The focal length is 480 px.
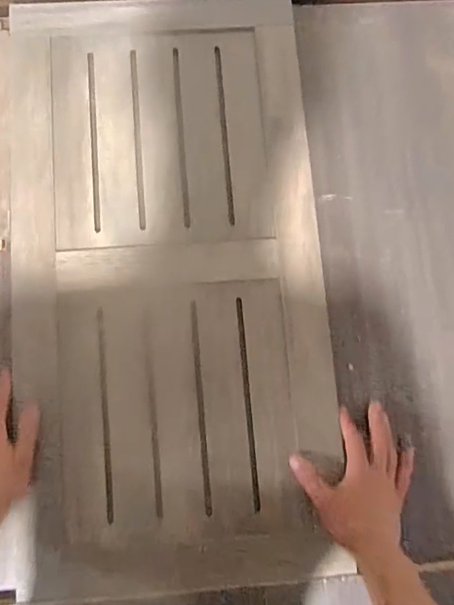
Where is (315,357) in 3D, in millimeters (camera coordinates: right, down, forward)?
(105, 66, 607)

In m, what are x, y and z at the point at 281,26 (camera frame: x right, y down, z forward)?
(0.068, -0.372, 0.643)

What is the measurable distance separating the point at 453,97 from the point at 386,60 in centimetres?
10.5

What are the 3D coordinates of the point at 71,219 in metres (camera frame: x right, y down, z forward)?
(-0.202, -0.108, 0.589)

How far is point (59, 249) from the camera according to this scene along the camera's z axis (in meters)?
0.579

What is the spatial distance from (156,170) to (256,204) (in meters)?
0.140

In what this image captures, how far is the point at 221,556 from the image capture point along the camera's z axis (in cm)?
55.8

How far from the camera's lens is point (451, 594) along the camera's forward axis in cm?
57.0

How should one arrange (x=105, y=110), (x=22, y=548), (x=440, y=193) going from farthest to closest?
(x=440, y=193) > (x=105, y=110) > (x=22, y=548)

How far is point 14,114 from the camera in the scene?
1.956 ft

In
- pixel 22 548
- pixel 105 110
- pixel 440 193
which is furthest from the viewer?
pixel 440 193

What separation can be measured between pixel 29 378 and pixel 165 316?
0.182m

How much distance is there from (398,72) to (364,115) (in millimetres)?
86

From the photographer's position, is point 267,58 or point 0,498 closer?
point 0,498

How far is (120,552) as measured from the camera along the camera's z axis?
1.773 feet

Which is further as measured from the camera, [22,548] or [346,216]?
[346,216]

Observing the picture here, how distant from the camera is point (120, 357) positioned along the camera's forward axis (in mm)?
580

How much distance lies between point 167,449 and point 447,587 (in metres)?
0.345

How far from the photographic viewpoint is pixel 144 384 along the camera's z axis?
57.7 centimetres

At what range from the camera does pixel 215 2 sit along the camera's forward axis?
25.32 inches

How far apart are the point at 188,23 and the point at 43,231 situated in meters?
0.349

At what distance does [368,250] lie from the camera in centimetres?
65.0

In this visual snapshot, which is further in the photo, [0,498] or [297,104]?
[297,104]
